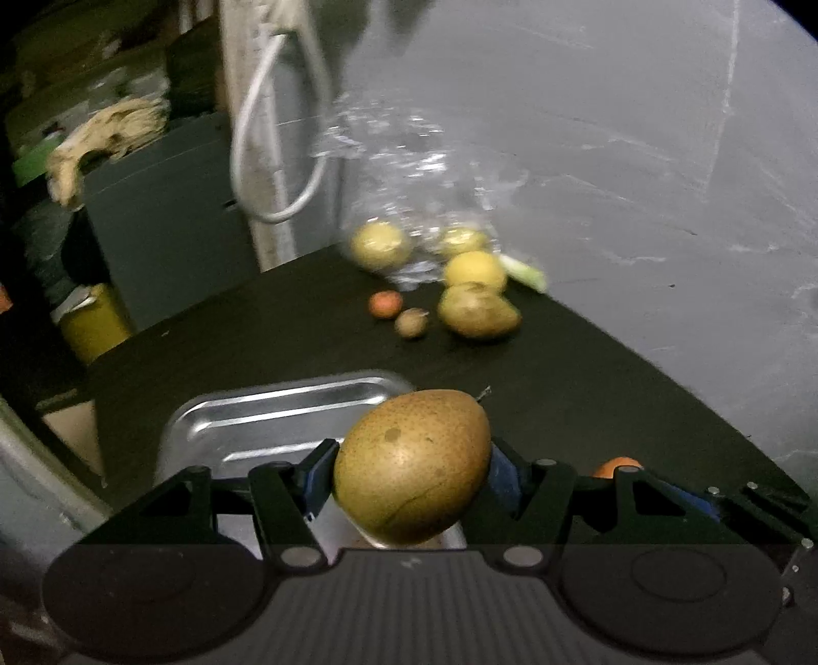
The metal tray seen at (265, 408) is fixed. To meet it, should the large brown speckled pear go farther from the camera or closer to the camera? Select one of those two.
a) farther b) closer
a
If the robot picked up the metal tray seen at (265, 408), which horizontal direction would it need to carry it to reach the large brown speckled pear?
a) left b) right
b
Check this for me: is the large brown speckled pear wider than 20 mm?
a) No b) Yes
b
